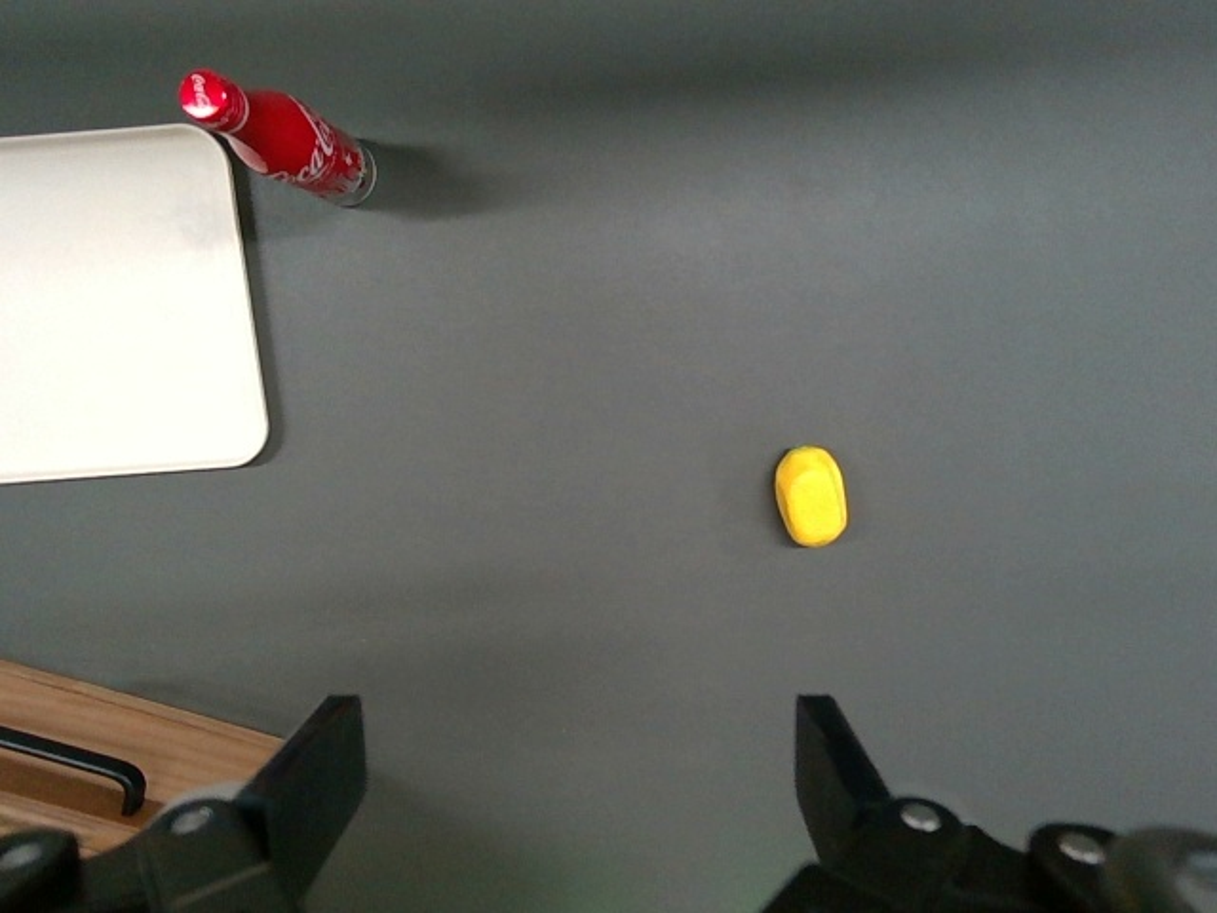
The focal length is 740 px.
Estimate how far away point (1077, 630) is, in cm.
61.8
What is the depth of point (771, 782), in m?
0.643
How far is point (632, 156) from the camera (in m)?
0.563
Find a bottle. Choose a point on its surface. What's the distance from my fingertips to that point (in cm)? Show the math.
Where the fingertips would meet: pixel (571, 709), depth ≈ 15.5 cm
Bottle: pixel (276, 134), depth ≈ 43.5 cm
Ahead = object depth - fingertip depth = 43.5 - 15.5 = 28.0 cm
Right of the fingertips ≈ -19.4 cm
Down from the fingertips ≈ -24.7 cm
Straight-line distance = sqrt(ahead^2 + right^2 + down^2) = sqrt(28.0^2 + (-19.4)^2 + (-24.7)^2) = 42.1 cm
